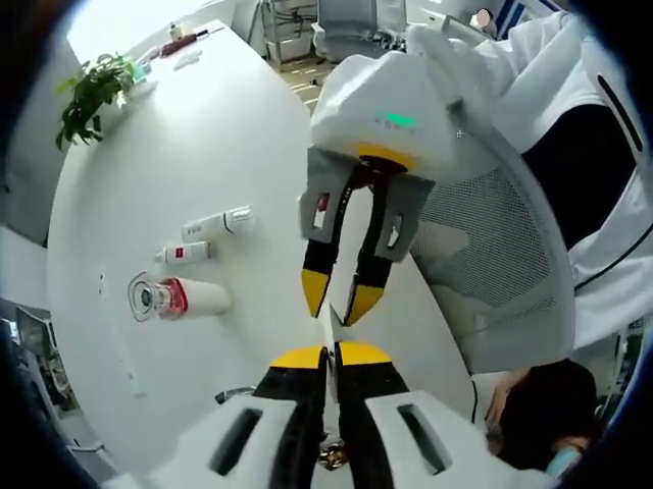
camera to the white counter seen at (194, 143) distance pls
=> Approximately 13.8 inches.
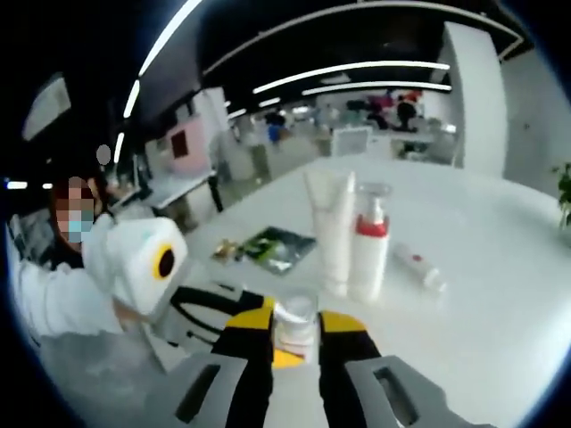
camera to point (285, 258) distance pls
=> Approximately 14.3 inches.
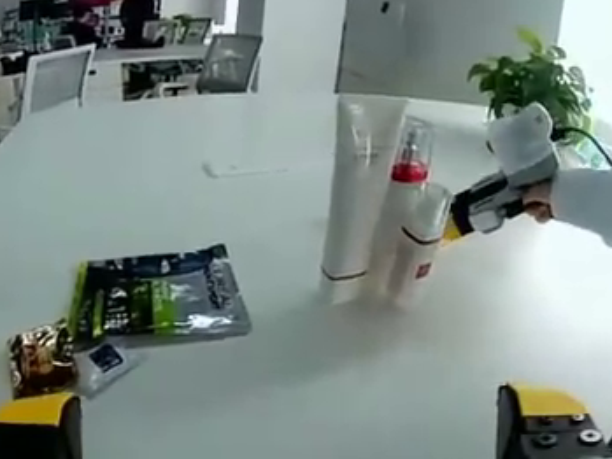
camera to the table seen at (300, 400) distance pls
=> Approximately 9.7 inches.
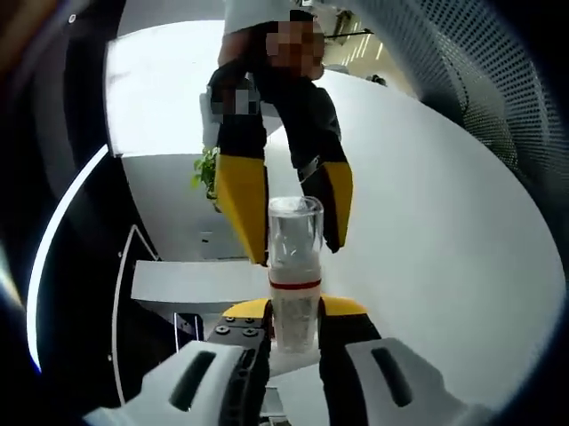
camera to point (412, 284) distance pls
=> Approximately 5.9 inches.
